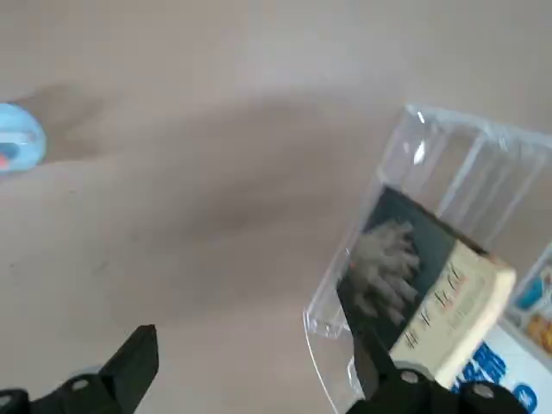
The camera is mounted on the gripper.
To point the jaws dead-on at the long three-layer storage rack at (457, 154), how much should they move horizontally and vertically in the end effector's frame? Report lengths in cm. Shift 22.6cm to the right and 9.0cm up.
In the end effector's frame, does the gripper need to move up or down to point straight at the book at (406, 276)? You'd move down.
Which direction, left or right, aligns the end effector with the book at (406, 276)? I'd say right.
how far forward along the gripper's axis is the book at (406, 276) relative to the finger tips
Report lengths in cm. Estimated 16.3cm.
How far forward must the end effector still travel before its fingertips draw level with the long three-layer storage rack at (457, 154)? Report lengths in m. Looks like 0.259m.
